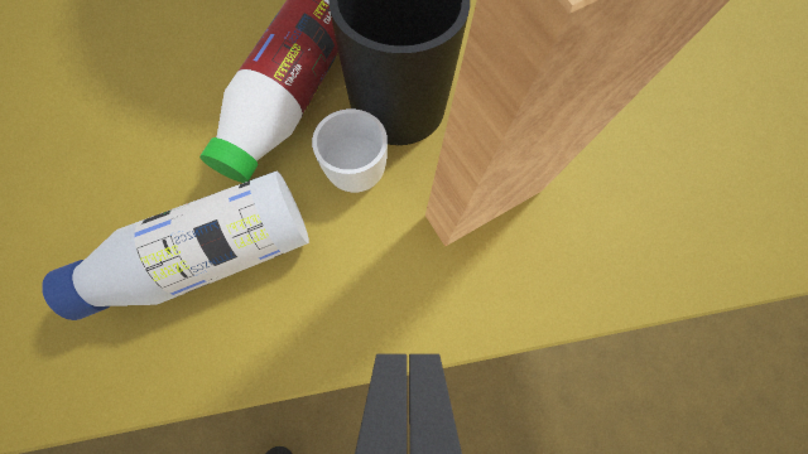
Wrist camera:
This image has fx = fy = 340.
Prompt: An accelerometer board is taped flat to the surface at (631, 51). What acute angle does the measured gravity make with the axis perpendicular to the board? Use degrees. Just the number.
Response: 90

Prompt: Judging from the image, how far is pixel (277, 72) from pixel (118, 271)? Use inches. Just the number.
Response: 5.5

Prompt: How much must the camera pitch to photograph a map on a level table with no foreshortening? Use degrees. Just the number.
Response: 18

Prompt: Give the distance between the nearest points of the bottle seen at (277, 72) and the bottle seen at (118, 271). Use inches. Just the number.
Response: 0.3

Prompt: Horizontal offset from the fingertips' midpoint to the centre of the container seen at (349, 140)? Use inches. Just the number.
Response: 5.1

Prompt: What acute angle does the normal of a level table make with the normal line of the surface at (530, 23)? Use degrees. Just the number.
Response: 90

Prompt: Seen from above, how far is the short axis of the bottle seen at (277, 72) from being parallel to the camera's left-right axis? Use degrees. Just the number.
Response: 17

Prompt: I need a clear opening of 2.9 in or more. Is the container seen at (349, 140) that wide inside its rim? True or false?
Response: False.

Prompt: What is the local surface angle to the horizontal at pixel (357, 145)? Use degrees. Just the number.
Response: 0

